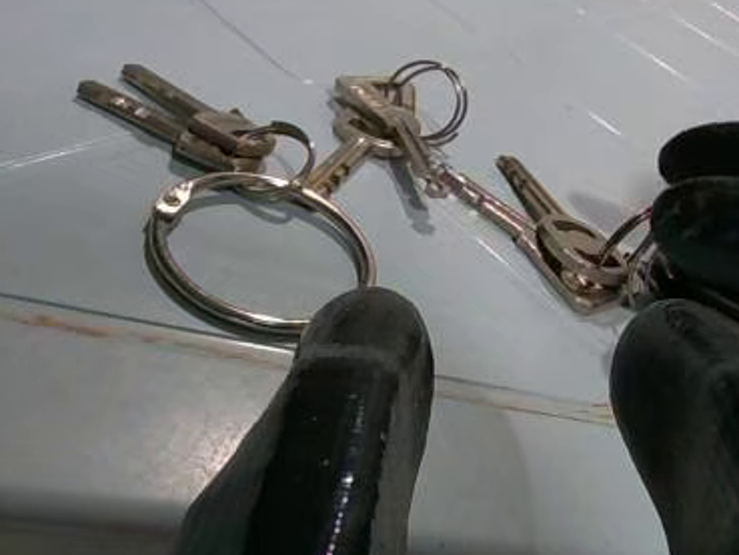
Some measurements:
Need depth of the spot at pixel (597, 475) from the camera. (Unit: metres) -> Maybe 0.133 m.
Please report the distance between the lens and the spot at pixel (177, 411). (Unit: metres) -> I'd say 0.117 m.
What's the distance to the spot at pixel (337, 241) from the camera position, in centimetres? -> Somewhere near 16.2 cm.
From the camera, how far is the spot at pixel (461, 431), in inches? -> Approximately 5.2 in.
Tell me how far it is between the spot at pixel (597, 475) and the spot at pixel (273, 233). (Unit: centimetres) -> Best guess: 7.4 cm.
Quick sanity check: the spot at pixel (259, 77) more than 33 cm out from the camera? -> no
